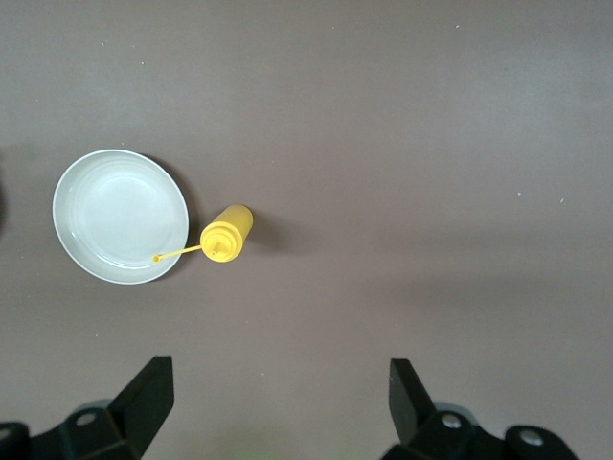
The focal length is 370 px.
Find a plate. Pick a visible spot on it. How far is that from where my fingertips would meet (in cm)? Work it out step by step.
Where the fingertips would meet: pixel (284, 366), depth ≈ 16.4 cm
Plate: pixel (120, 210), depth ≈ 54.9 cm
Ahead = object depth - fingertip depth = 54.9 - 16.4 = 38.5 cm
Right of the fingertips ≈ -27.0 cm
Down from the fingertips ≈ -9.1 cm
Distance = √(ahead² + right² + down²) = √(38.5² + (-27.0)² + (-9.1)²) = 47.9 cm
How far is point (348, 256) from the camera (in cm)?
56.2
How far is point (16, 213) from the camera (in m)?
0.559
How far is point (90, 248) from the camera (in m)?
0.557
